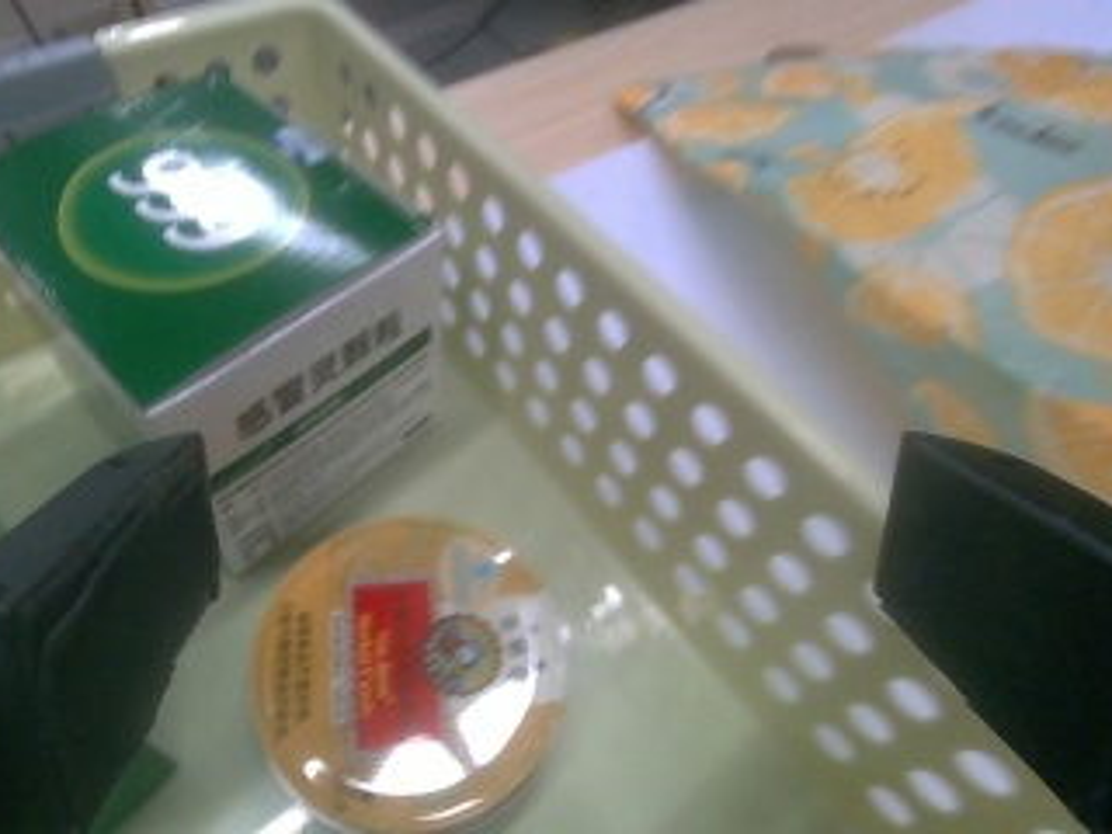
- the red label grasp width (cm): 1.5
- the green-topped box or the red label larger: green-topped box
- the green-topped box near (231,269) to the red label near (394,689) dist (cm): 9.6
